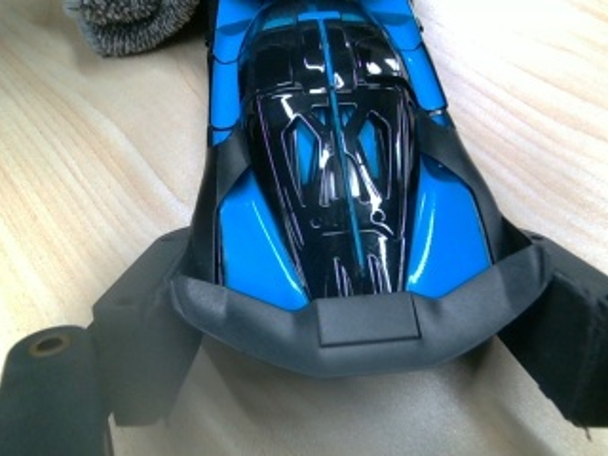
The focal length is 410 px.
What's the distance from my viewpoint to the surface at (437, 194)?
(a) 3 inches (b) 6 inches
a
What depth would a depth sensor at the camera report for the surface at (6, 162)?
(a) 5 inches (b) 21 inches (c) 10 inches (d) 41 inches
a
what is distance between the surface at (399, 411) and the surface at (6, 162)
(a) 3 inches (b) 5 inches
b
